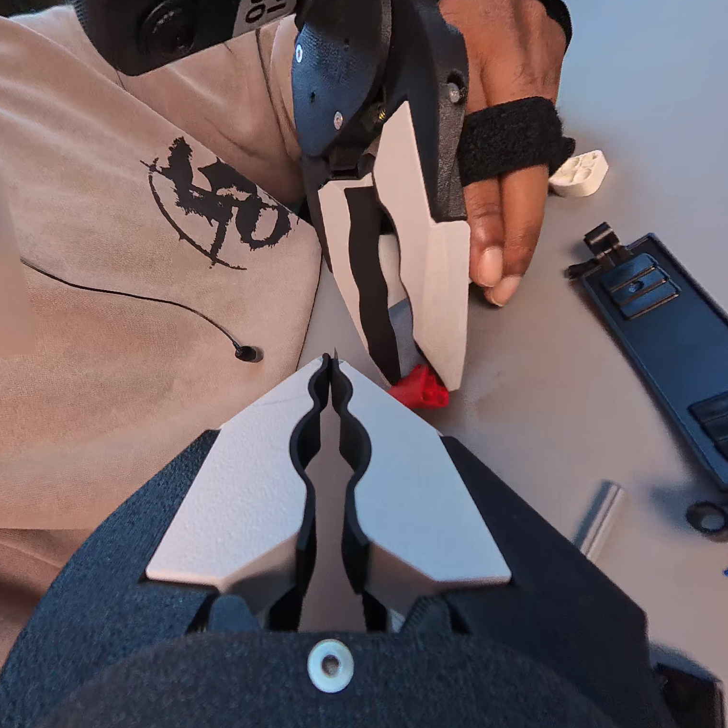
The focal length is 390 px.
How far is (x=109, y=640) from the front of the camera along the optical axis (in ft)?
0.161

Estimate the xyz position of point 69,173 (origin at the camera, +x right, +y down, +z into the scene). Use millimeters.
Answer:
(-198, -126, 253)

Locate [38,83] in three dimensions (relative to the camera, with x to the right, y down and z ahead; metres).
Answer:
(-0.221, -0.188, 0.260)

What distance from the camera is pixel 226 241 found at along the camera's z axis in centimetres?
30.7

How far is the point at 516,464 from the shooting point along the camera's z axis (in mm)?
140

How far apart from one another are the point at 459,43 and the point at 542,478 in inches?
5.47

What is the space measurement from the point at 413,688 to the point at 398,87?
0.529 feet

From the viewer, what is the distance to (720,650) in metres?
0.087

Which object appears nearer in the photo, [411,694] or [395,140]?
[411,694]

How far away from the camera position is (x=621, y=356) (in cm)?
13.4

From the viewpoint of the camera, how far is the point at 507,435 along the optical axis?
0.148m

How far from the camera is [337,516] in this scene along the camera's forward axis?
19.1cm

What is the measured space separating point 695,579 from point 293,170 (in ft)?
1.320

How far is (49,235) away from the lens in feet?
0.770

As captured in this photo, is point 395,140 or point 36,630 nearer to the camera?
point 36,630

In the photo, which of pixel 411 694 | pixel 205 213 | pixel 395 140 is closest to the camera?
pixel 411 694

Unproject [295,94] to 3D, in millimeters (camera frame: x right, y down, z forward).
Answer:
(-32, -121, 184)

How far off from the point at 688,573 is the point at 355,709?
9.7cm

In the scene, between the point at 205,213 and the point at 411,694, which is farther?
the point at 205,213

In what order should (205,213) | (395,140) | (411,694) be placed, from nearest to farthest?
1. (411,694)
2. (395,140)
3. (205,213)

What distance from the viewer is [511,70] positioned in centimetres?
14.9

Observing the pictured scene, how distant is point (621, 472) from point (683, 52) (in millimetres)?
173

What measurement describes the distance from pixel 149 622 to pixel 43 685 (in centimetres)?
1.3
